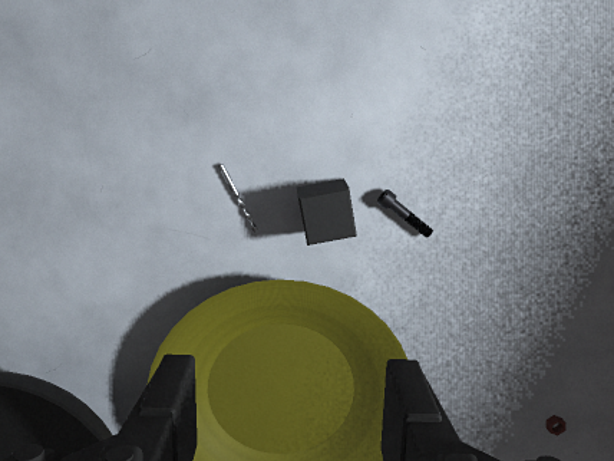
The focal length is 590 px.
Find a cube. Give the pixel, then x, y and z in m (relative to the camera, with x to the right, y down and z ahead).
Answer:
(326,211), at (0.012, -0.012, 0.388)

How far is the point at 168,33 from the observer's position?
0.385 m

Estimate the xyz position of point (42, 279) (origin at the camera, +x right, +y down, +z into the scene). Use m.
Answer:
(-0.194, 0.036, 0.426)

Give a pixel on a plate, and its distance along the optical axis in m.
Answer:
(284,395), 0.457 m

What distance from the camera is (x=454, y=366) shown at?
0.462 m

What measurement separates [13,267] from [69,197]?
0.069 metres

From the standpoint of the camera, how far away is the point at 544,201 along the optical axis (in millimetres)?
429

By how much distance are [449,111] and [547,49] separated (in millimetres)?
74

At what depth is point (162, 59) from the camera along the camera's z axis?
38.9 cm

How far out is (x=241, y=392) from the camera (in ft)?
1.490

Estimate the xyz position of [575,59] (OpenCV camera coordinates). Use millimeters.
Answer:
(179, -114, 403)

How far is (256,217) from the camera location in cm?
42.1

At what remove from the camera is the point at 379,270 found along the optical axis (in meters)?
0.437

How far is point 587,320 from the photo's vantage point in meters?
0.456

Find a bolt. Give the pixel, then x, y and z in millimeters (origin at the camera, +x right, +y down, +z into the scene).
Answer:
(403,213), at (67, -12, 415)

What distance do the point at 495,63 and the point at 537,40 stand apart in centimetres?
3.0

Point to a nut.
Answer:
(558, 427)
